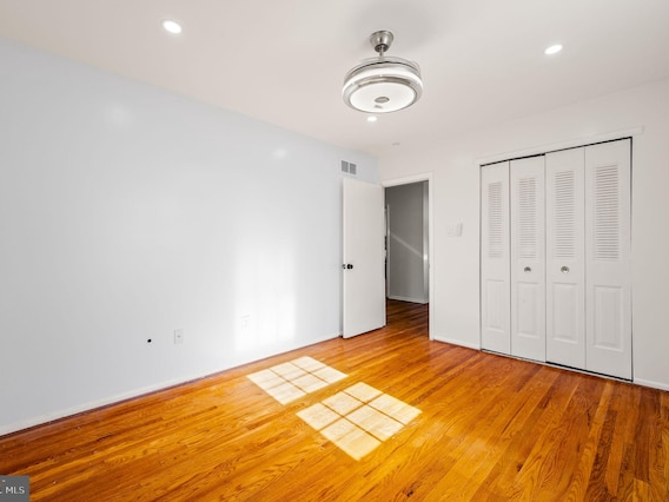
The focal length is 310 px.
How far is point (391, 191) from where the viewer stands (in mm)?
7153

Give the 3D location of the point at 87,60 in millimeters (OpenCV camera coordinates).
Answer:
(-1839, -1414, 2216)

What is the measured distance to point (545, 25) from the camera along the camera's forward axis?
1.95 meters

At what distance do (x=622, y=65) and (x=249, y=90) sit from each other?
2.96m

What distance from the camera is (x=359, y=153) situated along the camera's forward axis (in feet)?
14.6

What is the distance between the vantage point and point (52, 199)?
6.91ft

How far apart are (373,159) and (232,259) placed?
106 inches

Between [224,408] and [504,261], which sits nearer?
[224,408]

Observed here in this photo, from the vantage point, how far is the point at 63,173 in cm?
215

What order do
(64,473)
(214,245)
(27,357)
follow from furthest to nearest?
(214,245) → (27,357) → (64,473)

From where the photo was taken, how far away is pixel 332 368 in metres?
3.10

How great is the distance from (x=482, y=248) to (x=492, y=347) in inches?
44.9

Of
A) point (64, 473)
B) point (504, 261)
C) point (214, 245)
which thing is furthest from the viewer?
point (504, 261)

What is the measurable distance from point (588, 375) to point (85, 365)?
434 cm

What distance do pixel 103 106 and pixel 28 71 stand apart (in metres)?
0.43

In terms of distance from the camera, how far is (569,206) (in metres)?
3.06

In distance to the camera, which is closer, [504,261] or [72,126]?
[72,126]

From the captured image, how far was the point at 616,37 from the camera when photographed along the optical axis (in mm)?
2078

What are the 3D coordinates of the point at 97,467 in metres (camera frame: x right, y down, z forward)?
(-1.34, 1.22, 1.68)

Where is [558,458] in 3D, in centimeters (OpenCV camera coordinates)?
(129, 120, 181)

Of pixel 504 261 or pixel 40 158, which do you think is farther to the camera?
pixel 504 261

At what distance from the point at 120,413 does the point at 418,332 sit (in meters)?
3.53

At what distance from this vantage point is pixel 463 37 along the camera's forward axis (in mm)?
2035
